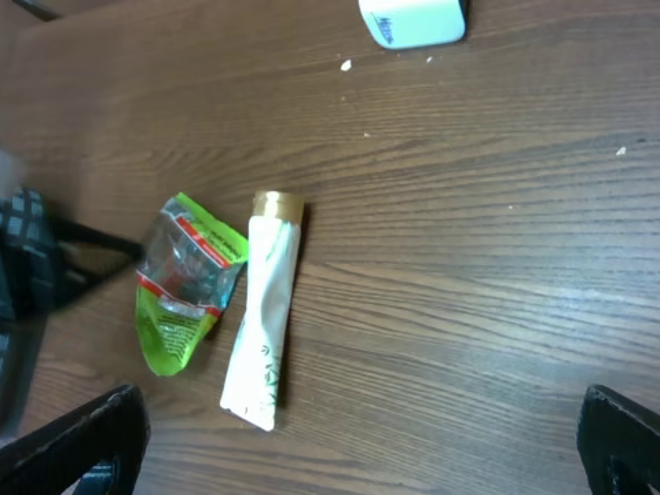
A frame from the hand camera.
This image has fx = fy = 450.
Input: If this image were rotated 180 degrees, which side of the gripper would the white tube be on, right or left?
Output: right
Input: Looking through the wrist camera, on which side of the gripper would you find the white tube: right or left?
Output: left
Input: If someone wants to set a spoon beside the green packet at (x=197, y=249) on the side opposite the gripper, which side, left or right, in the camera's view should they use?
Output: left
